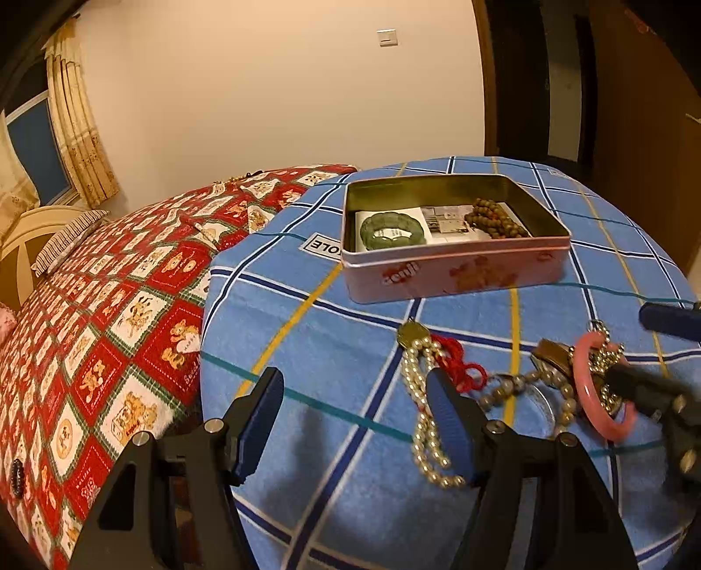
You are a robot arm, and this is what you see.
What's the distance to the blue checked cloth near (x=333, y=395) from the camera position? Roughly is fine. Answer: 15 cm
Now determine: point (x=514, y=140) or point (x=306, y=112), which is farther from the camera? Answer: Point (x=514, y=140)
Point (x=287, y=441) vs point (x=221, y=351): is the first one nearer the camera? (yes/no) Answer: Yes
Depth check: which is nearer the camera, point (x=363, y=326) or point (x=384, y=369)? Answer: Point (x=384, y=369)
